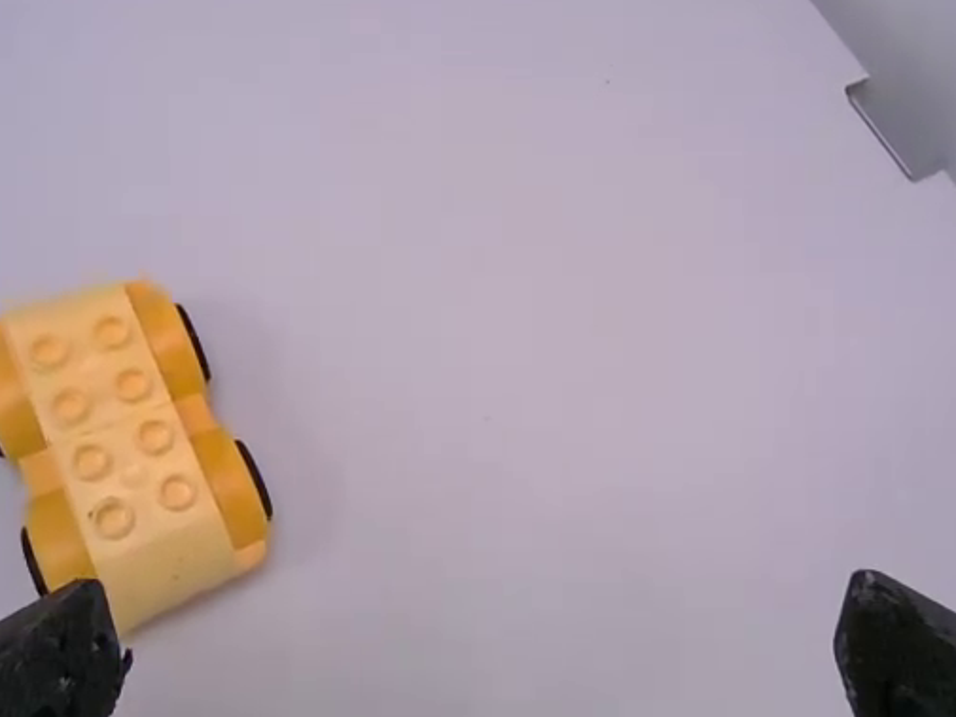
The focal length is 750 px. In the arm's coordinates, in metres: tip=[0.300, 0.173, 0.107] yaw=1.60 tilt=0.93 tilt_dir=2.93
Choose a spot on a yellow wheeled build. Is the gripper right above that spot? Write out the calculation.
Yellow wheeled build: pixel (86, 383)
Where the gripper would land: (336, 661)
Offset right in the picture ~ -0.074 m
Offset up in the picture ~ 0.063 m
Picture right, in the arm's axes = (cos(yaw), sin(yaw)) = (cos(1.60), sin(1.60)) = (-0.029, 1.000)
Picture up, in the arm's axes = (-sin(yaw), cos(yaw)) = (-1.000, -0.029)
Move = offset right * picture right + offset up * picture up = -0.074 * (-0.029, 1.000) + 0.063 * (-1.000, -0.029) = (-0.061, -0.076) m
New position = tip + move = (0.300, 0.173) + (-0.061, -0.076) = (0.239, 0.097) m
Distance to move = sqrt((-0.061)**2 + (-0.076)**2) = 0.097 m
Lined up (within 0.02 m)? 0.097 >= 0.02, so no
